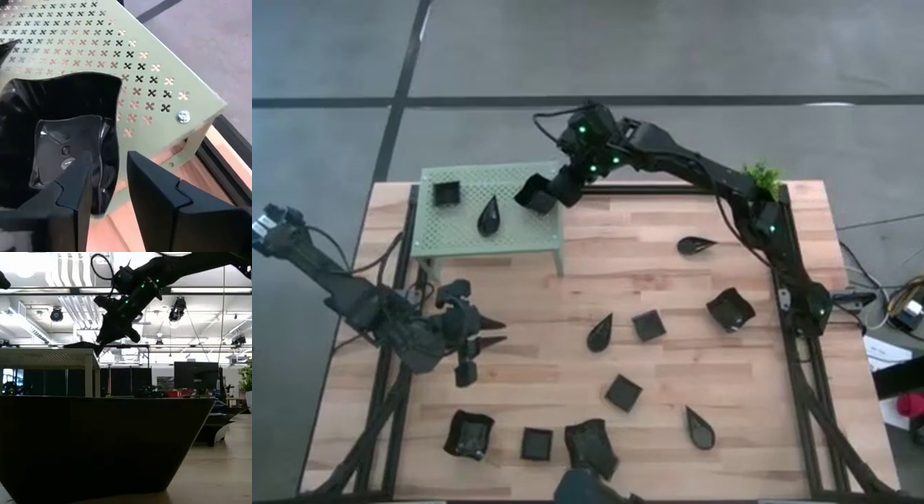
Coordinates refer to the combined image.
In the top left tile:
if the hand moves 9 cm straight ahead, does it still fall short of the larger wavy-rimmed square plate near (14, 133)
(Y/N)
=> N
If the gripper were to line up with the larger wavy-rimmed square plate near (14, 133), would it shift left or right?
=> left
